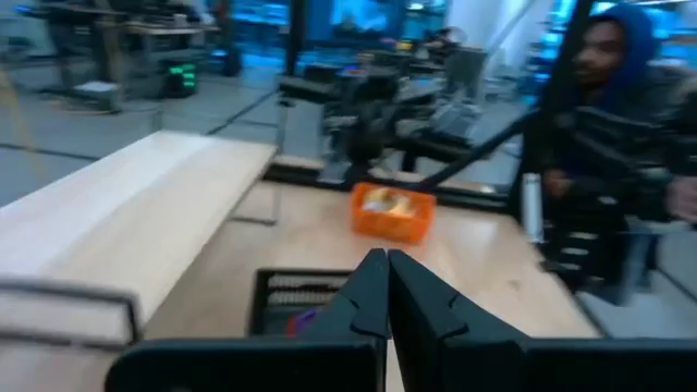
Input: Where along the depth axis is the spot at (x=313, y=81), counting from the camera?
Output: The spot at (x=313, y=81) sits about 122.5 cm away.
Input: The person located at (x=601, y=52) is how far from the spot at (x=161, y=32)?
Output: My estimate is 414.3 cm.
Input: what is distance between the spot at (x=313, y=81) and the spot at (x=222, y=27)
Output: About 350.4 cm apart.
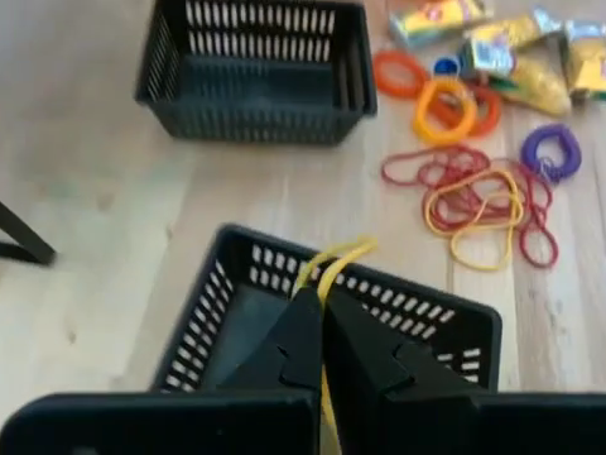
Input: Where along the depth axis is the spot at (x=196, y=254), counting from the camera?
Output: The spot at (x=196, y=254) sits about 26.5 cm away.
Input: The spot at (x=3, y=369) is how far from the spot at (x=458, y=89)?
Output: My estimate is 36.7 cm.
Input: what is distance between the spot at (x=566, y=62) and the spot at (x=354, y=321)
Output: About 40.9 cm apart.
